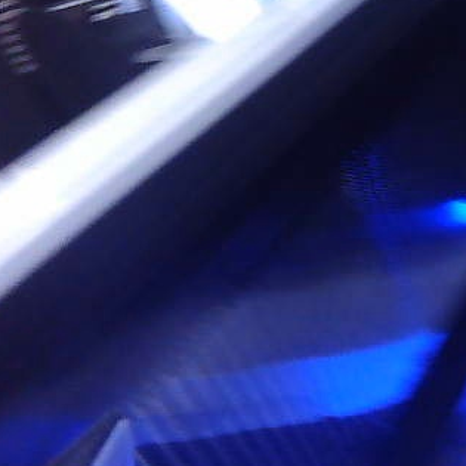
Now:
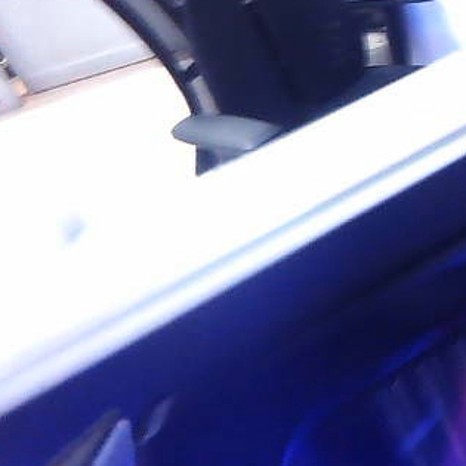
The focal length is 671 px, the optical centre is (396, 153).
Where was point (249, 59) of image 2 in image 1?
[36, 128]
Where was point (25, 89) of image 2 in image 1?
out of view
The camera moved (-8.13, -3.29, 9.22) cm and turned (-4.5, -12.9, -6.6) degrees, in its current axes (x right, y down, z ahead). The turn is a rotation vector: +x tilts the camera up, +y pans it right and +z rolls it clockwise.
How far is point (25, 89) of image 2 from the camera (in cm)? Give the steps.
Same point in image 1: out of view, so can't triangulate
Estimated depth ≈ 294.9 cm
